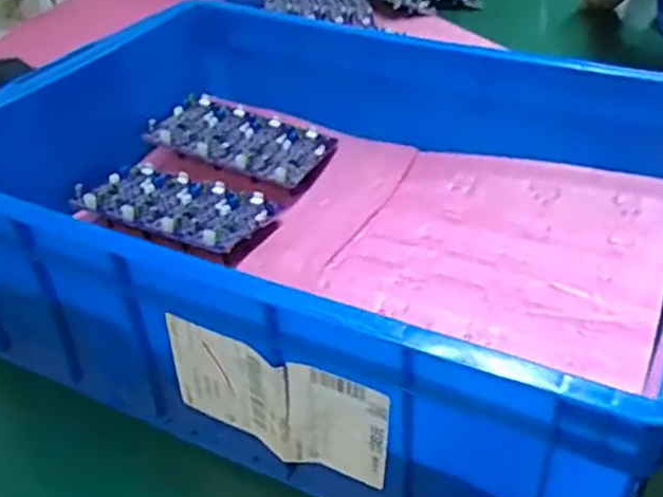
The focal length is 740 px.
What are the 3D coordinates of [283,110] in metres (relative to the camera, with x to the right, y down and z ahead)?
(-0.056, -0.164, 0.882)

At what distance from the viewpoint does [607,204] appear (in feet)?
2.301

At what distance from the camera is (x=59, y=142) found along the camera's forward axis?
2.401 ft

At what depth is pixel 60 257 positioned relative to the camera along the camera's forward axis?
53.7 cm

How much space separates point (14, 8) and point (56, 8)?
0.354ft

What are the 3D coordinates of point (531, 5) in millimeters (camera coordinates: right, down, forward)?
(445, -540, 1640)

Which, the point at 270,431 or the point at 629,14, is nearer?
the point at 270,431

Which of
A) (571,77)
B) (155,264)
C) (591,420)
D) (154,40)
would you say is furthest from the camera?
(154,40)

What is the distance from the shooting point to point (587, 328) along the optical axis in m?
0.592

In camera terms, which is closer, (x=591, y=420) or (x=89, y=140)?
(x=591, y=420)

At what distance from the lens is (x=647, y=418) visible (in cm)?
35.3

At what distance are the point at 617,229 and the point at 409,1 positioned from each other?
0.813m

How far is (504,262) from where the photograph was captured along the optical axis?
0.670 meters

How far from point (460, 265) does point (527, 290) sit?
2.47 inches

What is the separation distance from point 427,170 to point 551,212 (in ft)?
0.455

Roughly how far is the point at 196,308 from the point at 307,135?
37.3 centimetres

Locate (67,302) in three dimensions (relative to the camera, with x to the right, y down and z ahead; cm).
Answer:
(-20.9, 4.3, 58.8)

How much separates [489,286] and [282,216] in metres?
0.221

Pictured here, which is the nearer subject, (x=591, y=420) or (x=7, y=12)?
(x=591, y=420)

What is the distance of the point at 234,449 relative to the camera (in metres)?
0.577

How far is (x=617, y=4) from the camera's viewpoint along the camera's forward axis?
129.6cm

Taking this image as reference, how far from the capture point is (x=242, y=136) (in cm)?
82.7

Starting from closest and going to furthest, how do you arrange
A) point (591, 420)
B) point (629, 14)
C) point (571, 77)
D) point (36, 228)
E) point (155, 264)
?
point (591, 420), point (155, 264), point (36, 228), point (571, 77), point (629, 14)
